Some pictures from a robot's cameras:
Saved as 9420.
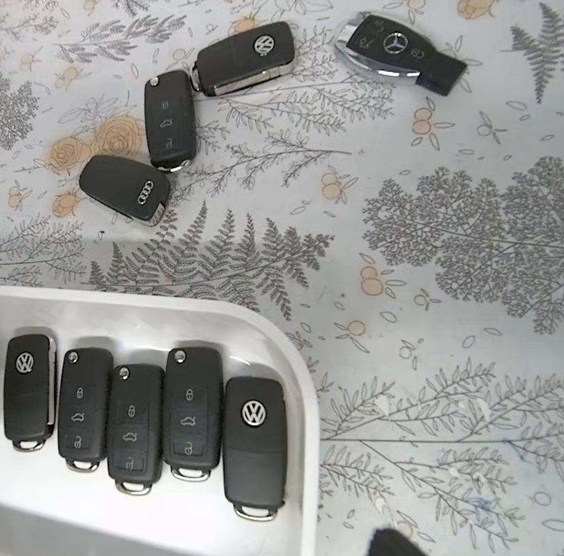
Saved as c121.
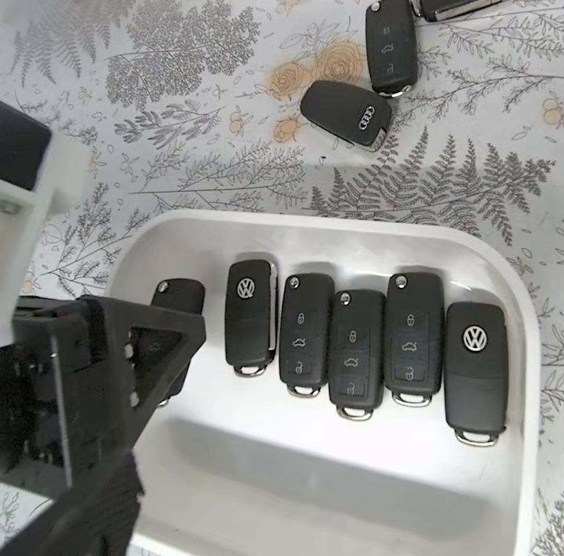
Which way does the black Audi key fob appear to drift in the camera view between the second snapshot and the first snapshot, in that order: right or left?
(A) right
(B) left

B

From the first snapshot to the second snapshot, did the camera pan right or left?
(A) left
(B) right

A

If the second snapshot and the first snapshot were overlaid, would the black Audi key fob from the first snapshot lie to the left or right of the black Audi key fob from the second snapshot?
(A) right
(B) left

B

